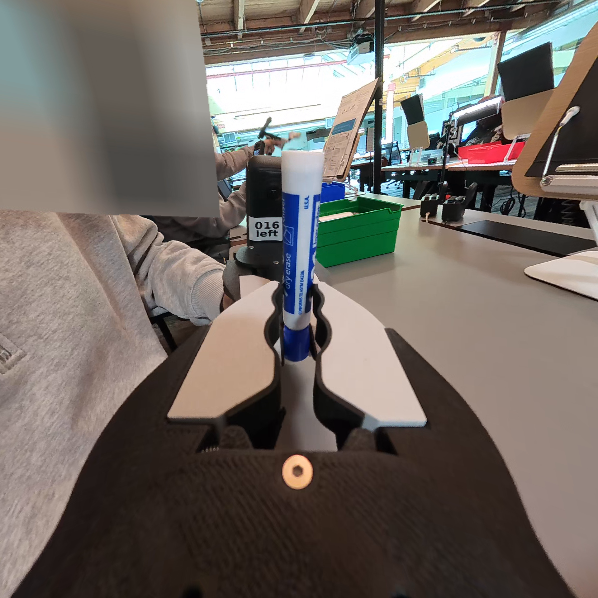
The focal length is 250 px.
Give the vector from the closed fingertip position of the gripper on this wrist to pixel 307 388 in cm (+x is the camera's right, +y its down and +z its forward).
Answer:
(1.0, 10.2, 12.3)

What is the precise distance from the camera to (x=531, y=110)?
4.956 ft

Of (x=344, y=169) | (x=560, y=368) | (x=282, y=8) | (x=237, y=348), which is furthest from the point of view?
(x=282, y=8)

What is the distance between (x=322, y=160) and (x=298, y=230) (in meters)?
0.029

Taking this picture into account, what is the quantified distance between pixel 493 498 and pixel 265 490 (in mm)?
46

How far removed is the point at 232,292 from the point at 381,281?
33.2 centimetres

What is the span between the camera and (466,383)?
0.801 feet

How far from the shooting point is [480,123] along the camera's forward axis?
2115 mm

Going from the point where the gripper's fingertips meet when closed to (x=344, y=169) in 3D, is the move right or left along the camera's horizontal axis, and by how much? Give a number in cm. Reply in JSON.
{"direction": "right", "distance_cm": 22.2}

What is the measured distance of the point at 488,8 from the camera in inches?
194.63

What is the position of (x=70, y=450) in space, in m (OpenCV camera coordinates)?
(-0.180, 0.120, 0.198)

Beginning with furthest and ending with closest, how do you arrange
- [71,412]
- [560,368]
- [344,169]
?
[344,169] → [560,368] → [71,412]

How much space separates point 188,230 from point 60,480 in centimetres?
97.8

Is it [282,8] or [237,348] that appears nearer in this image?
[237,348]

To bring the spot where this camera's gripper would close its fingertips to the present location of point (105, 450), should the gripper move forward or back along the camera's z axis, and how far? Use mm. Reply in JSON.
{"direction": "back", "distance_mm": 89}

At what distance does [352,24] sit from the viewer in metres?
4.923

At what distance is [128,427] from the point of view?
62mm

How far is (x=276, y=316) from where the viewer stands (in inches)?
4.10

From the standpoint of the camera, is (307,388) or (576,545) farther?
(307,388)

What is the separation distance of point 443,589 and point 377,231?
542mm

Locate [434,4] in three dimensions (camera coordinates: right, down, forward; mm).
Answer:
(2490, -5425, 4617)

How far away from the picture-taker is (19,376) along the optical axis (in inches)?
7.37

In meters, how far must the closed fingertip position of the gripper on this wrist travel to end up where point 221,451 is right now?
0.101

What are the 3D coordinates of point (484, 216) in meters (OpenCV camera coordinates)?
(0.523, -0.233, 0.708)

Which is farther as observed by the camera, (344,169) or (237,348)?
(344,169)

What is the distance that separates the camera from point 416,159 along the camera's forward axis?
2642 mm

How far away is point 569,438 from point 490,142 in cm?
278.6
